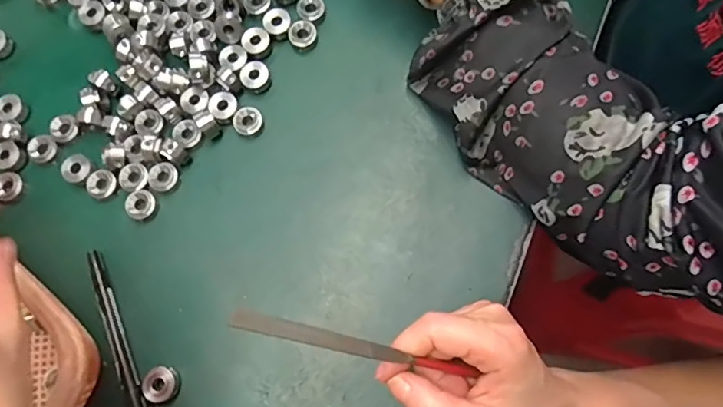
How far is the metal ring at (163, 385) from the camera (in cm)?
31.3
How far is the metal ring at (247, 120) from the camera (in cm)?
35.3
